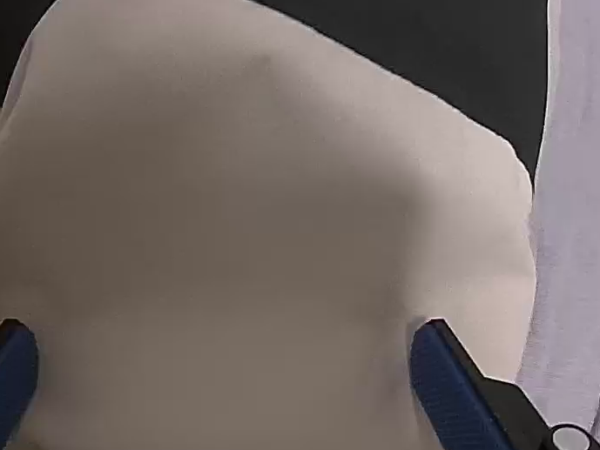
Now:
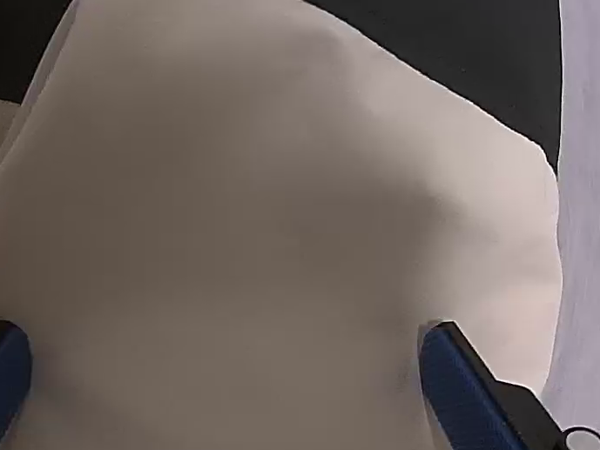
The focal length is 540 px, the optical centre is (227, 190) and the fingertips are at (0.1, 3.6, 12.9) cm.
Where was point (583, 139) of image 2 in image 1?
[578, 152]
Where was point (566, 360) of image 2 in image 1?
[553, 369]
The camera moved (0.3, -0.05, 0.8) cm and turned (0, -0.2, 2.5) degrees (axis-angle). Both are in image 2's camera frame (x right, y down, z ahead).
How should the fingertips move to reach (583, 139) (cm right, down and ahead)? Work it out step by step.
Match in image 1: (578, 152)
Lens distortion: too large to triangulate
Depth by eye ≈ 23.1 cm
Right of the camera ≈ 18.1 cm
Down from the camera ≈ -2.6 cm
From the fingertips = (right, down, depth) − fingertips = (18.1, -2.6, 23.1) − (0.1, 3.6, 12.9) = (18.0, -6.2, 10.2) cm
If I closed now, would that point be between the fingertips? no
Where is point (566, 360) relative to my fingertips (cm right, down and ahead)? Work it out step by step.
Match in image 1: (553, 369)
Lens distortion: too large to triangulate
Depth by eye ≈ 20.1 cm
Right of the camera ≈ 15.4 cm
Down from the camera ≈ 7.7 cm
From the fingertips = (right, down, depth) − fingertips = (15.4, 7.7, 20.1) − (0.1, 3.6, 12.9) = (15.3, 4.1, 7.2) cm
If I closed now, would that point be between the fingertips? no
